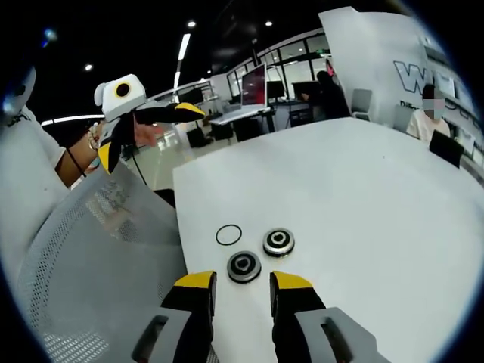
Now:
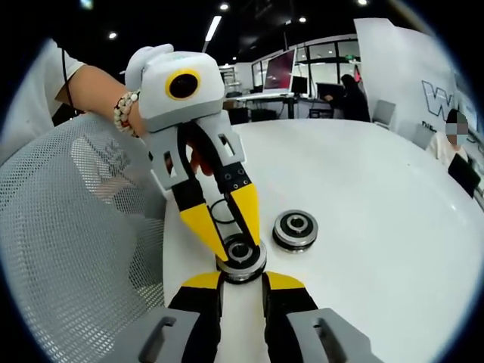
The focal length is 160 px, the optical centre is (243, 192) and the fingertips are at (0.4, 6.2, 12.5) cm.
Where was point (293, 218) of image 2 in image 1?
[275, 235]
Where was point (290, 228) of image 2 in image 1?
[274, 243]
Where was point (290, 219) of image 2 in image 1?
[273, 236]
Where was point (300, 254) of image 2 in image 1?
[286, 258]
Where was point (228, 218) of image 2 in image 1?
[230, 240]
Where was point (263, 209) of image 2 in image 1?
[253, 230]
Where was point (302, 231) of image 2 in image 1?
[282, 243]
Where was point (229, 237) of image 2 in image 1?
[234, 255]
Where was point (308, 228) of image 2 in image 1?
[286, 240]
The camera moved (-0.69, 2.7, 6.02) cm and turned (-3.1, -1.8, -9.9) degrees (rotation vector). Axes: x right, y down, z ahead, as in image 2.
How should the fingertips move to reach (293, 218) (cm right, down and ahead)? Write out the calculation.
Match in image 1: (275, 235)
Lens distortion: too large to triangulate
Estimated depth ~ 14.3 cm
Right of the camera ~ 4.7 cm
Down from the camera ~ 2.5 cm
From the fingertips = (right, down, depth) - fingertips = (4.7, 2.5, 14.3) - (0.4, 6.2, 12.5) = (4.3, -3.7, 1.8) cm
Between the fingers? no
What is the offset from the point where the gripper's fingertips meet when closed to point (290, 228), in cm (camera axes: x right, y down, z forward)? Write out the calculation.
Match in image 1: (274, 243)
Lens distortion: small
Without the rotation = (274, 243) rotated by (3.1, 1.8, 9.9) degrees = (270, 239)
Parallax in x = 270 - 290 = -20 px
Pixels from centre = 270 - 243 = 27 px
Depth = (focal length * move right - pixels from centre * move ahead) / parallax = (160 * (-0.69) - 27 * 6.02) / (-20) = (-110.4 - 162.54) / (-20) = -272.94 / (-20) = 13.6 cm
Right of the camera ~ 4.1 cm
Down from the camera ~ 3.3 cm
From the fingertips = (right, down, depth) - fingertips = (4.1, 3.3, 13.6) - (0.4, 6.2, 12.5) = (3.7, -2.9, 1.1) cm
Between the fingers? no
